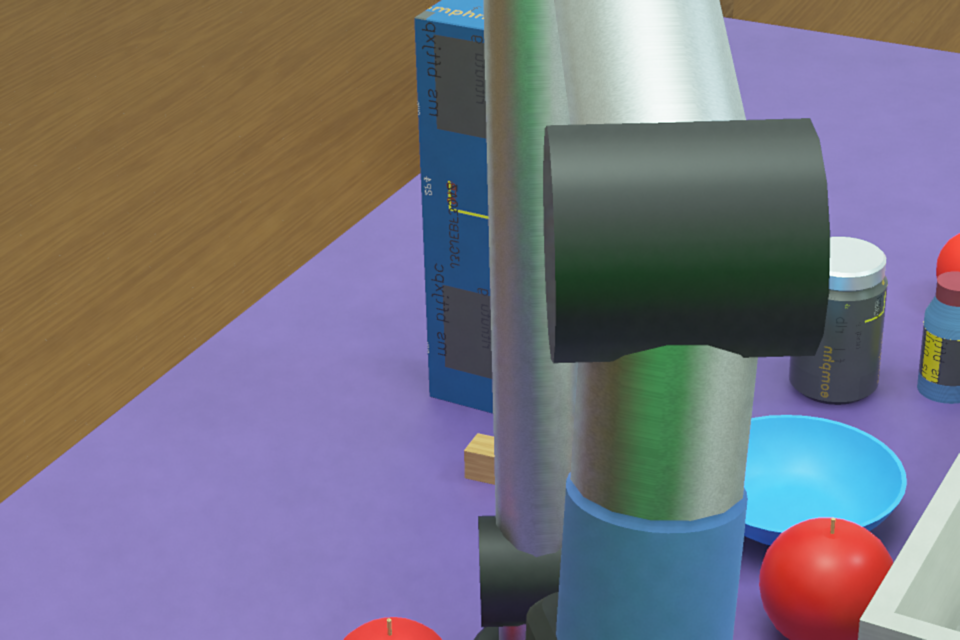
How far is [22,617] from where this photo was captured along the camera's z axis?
121.2 cm

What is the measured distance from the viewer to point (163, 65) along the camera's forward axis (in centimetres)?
371.0

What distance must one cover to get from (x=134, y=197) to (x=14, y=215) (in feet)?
0.645

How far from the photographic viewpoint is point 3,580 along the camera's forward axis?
1.246 m

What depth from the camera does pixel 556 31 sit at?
970mm

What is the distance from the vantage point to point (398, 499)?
4.321 ft

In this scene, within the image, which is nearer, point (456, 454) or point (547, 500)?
point (547, 500)

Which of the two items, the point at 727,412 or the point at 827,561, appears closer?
the point at 727,412

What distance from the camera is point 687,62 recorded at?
51.5cm

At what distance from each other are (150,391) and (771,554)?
20.62 inches

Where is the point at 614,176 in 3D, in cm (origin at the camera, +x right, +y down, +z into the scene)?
(3.3, -3.6, 47.6)

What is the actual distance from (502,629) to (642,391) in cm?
62.7

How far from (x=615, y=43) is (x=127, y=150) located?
9.580 ft

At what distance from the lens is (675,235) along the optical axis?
47.1 centimetres

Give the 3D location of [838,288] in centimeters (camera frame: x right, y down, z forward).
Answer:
(25.4, -2.2, 136.2)

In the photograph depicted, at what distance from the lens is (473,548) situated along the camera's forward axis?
4.152 ft
